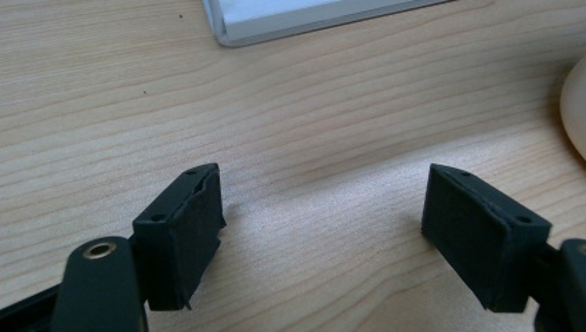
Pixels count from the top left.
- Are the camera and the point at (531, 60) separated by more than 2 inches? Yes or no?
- Yes
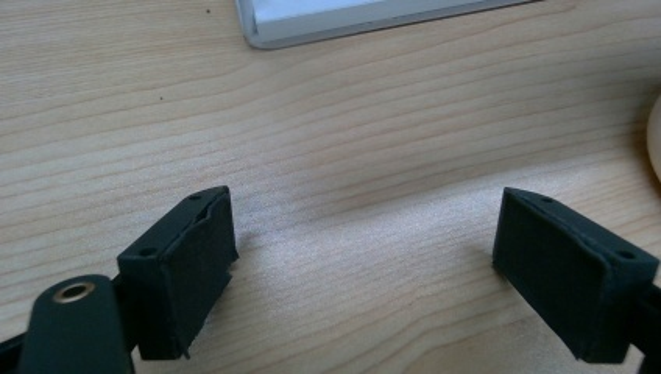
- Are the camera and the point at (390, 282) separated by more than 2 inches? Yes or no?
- Yes
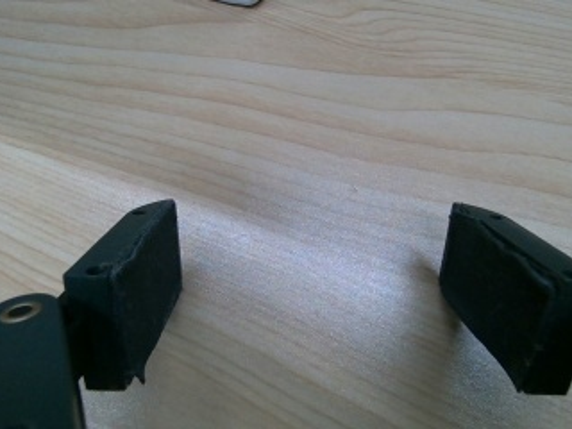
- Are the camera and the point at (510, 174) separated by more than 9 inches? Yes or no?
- No
